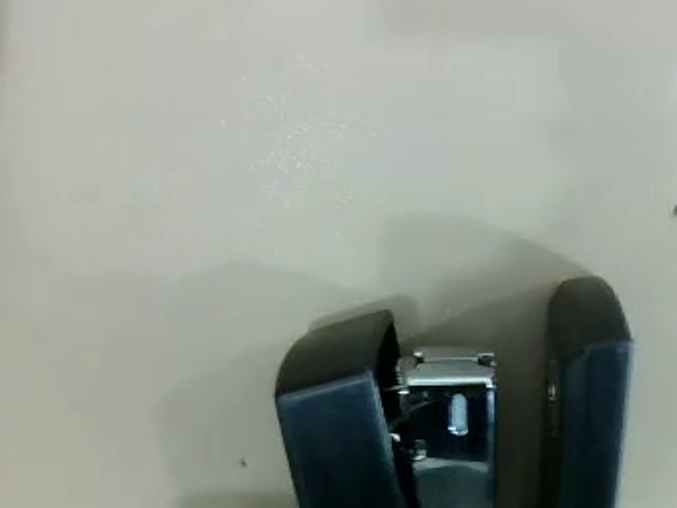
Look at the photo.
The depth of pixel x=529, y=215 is 5.0 inches.
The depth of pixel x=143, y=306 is 5.5 inches.
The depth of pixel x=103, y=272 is 5.5 inches.
